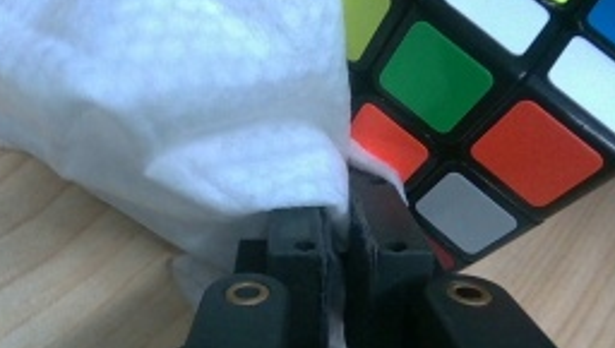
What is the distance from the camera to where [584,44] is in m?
0.09

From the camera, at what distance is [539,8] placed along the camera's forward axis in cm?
8.6

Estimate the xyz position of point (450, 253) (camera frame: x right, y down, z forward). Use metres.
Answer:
(0.026, 0.015, 0.096)

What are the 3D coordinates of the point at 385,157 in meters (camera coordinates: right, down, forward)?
(0.013, -0.003, 0.092)

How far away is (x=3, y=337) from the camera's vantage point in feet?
0.28

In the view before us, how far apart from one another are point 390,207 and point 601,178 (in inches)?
1.26

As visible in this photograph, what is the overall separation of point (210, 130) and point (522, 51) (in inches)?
1.93

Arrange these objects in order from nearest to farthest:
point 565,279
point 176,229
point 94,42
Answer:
point 94,42
point 176,229
point 565,279

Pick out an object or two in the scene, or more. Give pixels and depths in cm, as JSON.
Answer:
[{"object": "white tissue", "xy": [166, 87], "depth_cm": 7.0}]

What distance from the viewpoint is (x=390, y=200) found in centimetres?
8.6

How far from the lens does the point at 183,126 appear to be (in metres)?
0.07

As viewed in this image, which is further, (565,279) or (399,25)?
(565,279)

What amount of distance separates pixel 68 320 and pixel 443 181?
0.229 feet

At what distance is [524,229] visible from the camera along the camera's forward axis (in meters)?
0.10

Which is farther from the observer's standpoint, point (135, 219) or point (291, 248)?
point (135, 219)

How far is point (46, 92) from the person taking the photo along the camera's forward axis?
0.07m

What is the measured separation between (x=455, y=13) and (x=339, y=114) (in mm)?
23

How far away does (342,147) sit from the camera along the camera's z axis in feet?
0.29
